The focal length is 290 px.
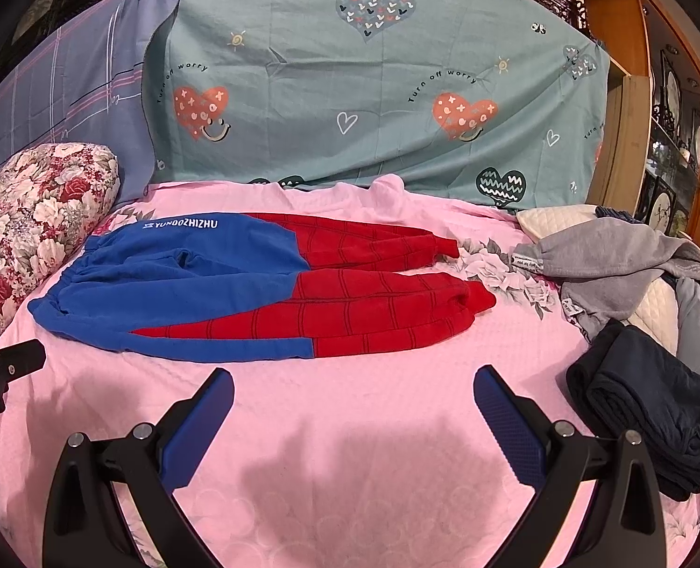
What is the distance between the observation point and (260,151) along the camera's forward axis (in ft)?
1.887

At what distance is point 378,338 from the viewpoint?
11.24 inches

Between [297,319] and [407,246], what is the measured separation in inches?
7.80

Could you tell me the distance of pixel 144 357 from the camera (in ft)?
0.770

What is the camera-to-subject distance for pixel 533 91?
0.490 metres

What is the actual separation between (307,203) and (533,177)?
600mm

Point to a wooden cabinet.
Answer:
(677,100)

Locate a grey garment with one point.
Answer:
[616,264]

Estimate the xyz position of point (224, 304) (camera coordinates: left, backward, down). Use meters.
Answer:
(0.135, -0.290, 0.022)

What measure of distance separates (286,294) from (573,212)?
636 millimetres

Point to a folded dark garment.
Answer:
(654, 404)

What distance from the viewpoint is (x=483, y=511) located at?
0.145 metres

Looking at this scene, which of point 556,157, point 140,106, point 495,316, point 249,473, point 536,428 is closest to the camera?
point 536,428

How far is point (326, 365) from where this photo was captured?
26.7 centimetres

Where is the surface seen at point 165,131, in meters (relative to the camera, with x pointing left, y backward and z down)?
(0.461, -0.533, -0.381)

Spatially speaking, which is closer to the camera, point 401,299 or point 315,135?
point 401,299

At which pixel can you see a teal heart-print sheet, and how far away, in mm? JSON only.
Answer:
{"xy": [359, 100], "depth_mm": 521}

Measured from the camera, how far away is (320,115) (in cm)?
53.3

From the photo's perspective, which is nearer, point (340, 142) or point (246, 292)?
point (246, 292)

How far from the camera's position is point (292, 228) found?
1.460 feet

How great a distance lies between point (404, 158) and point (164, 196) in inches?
21.02
